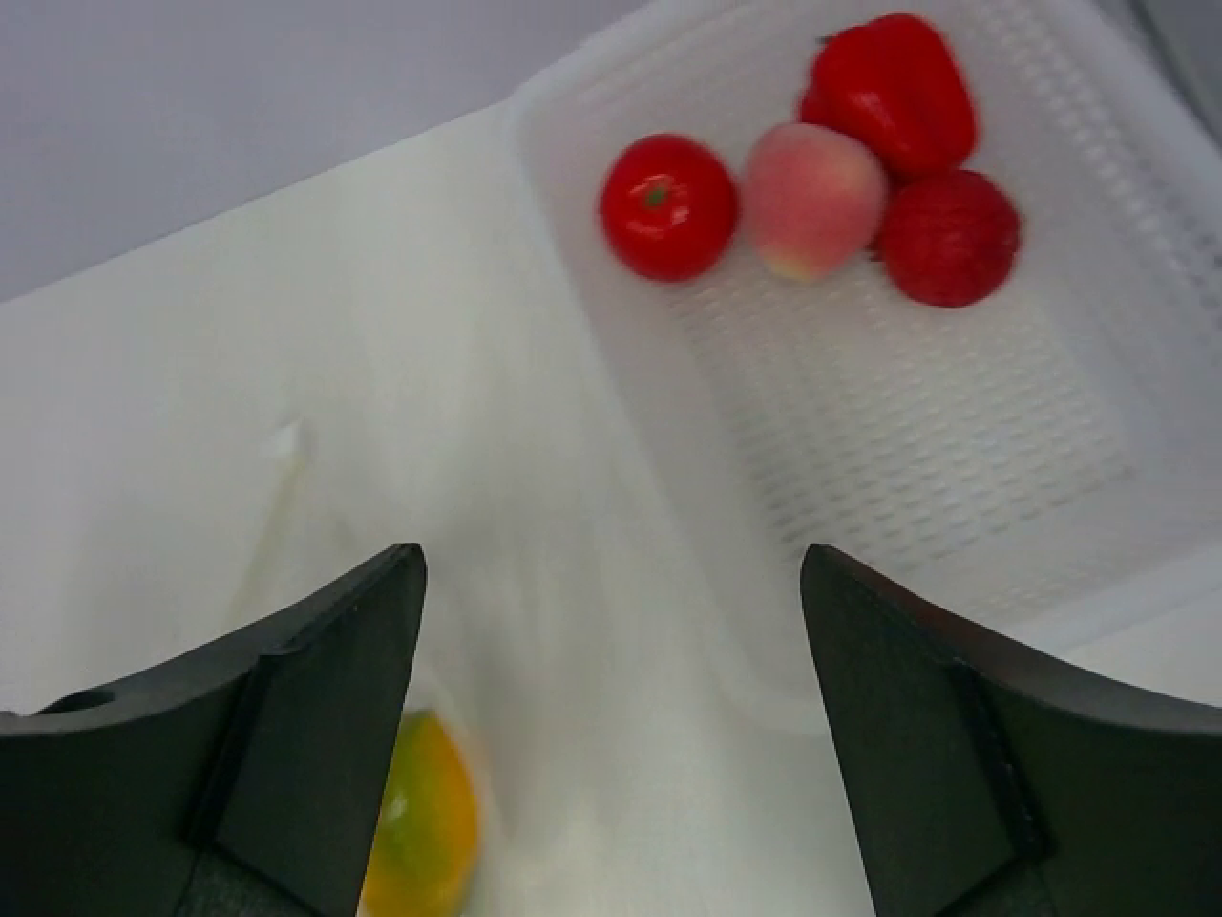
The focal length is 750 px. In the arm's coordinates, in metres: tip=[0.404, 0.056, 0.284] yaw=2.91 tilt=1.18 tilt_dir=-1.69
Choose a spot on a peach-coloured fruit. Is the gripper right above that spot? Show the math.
Peach-coloured fruit: pixel (816, 197)
Spot straight below the gripper: (750, 646)
Error right in the picture ≈ 0.051 m
Error up in the picture ≈ 0.206 m
Picture right, in the arm's axes = (cos(yaw), sin(yaw)) = (cos(2.91), sin(2.91)) = (-0.973, 0.230)
Picture up, in the arm's axes = (-sin(yaw), cos(yaw)) = (-0.230, -0.973)
Move = error right × picture right + error up × picture up = 0.051 × (-0.973, 0.230) + 0.206 × (-0.230, -0.973) = (-0.097, -0.189) m
Target = tip + move = (0.404, 0.056) + (-0.097, -0.189) = (0.307, -0.133) m
Distance to move = √((-0.097)² + (-0.189)²) = 0.212 m
Lined up (within 0.02 m)? 0.212 ≥ 0.02, so no
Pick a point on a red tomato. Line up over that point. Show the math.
Red tomato: pixel (669, 207)
Spot straight below the gripper: (750, 646)
Error right in the picture ≈ -0.021 m
Error up in the picture ≈ 0.217 m
Picture right, in the arm's axes = (cos(yaw), sin(yaw)) = (cos(2.91), sin(2.91)) = (-0.973, 0.230)
Picture up, in the arm's axes = (-sin(yaw), cos(yaw)) = (-0.230, -0.973)
Move = error right × picture right + error up × picture up = -0.021 × (-0.973, 0.230) + 0.217 × (-0.230, -0.973) = (-0.029, -0.216) m
Target = tip + move = (0.404, 0.056) + (-0.029, -0.216) = (0.375, -0.160) m
Distance to move = √((-0.029)² + (-0.216)²) = 0.218 m
Already lined up (within 0.02 m)? 0.218 ≥ 0.02, so no
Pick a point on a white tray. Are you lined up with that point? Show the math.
White tray: pixel (917, 459)
Spot straight below the gripper: (750, 646)
Error right in the picture ≈ 0.093 m
Error up in the picture ≈ 0.094 m
Picture right, in the arm's axes = (cos(yaw), sin(yaw)) = (cos(2.91), sin(2.91)) = (-0.973, 0.230)
Picture up, in the arm's axes = (-sin(yaw), cos(yaw)) = (-0.230, -0.973)
Move = error right × picture right + error up × picture up = 0.093 × (-0.973, 0.230) + 0.094 × (-0.230, -0.973) = (-0.112, -0.070) m
Target = tip + move = (0.404, 0.056) + (-0.112, -0.070) = (0.292, -0.014) m
Distance to move = √((-0.112)² + (-0.070)²) = 0.132 m
Lined up (within 0.02 m)? 0.132 ≥ 0.02, so no
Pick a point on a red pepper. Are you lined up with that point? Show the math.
Red pepper: pixel (888, 92)
Spot straight below the gripper: (750, 646)
Error right in the picture ≈ 0.091 m
Error up in the picture ≈ 0.262 m
Picture right, in the arm's axes = (cos(yaw), sin(yaw)) = (cos(2.91), sin(2.91)) = (-0.973, 0.230)
Picture up, in the arm's axes = (-sin(yaw), cos(yaw)) = (-0.230, -0.973)
Move = error right × picture right + error up × picture up = 0.091 × (-0.973, 0.230) + 0.262 × (-0.230, -0.973) = (-0.149, -0.234) m
Target = tip + move = (0.404, 0.056) + (-0.149, -0.234) = (0.255, -0.178) m
Distance to move = √((-0.149)² + (-0.234)²) = 0.277 m
Lined up (within 0.02 m)? 0.277 ≥ 0.02, so no
